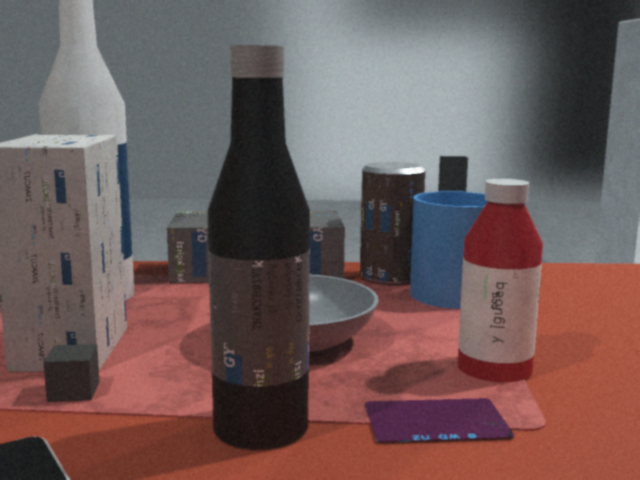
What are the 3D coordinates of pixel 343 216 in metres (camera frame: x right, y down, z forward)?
(0.150, -0.150, 4.632)

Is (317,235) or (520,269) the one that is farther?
(317,235)

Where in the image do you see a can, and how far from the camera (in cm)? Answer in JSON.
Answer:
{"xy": [388, 220], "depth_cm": 74.0}

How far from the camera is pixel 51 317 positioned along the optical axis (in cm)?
52.5

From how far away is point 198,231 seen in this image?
2.454 ft

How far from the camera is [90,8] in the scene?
0.652 metres

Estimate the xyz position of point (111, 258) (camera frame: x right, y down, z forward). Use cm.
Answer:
(-16.4, 1.5, 57.2)

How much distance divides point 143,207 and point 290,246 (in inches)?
181.63

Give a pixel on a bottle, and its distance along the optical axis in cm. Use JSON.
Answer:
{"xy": [500, 287], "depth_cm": 51.0}

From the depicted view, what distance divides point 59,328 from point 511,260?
12.84 inches

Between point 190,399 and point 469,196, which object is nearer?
point 190,399

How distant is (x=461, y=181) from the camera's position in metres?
3.722

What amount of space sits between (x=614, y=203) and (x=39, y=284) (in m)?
2.222

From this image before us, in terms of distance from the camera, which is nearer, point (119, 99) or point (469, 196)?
point (119, 99)

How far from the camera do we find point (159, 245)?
12.557 ft

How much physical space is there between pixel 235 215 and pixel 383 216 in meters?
0.358

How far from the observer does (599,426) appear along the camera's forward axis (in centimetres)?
46.5

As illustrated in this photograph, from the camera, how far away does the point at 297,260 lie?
41.5 centimetres

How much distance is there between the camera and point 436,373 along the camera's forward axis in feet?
1.771
